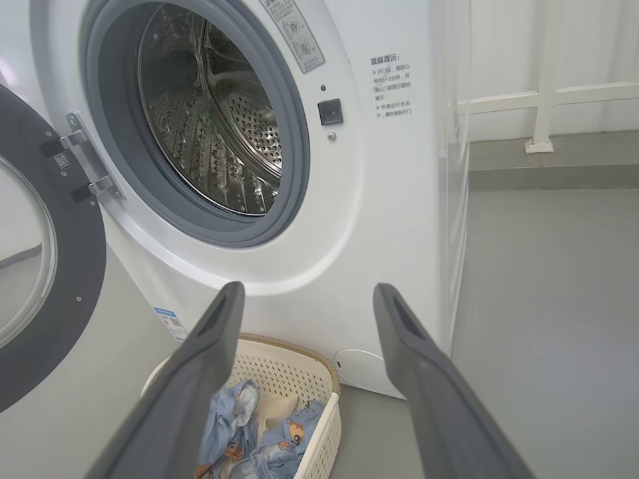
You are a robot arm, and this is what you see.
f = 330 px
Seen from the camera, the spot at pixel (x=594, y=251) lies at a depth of 740 mm.
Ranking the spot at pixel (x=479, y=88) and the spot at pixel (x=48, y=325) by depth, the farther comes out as the spot at pixel (x=479, y=88).
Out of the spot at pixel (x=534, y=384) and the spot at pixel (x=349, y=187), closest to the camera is the spot at pixel (x=349, y=187).
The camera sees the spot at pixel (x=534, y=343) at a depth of 577 mm.
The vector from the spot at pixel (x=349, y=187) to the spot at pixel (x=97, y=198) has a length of 420 mm.
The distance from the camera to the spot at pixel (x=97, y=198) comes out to 512 mm.
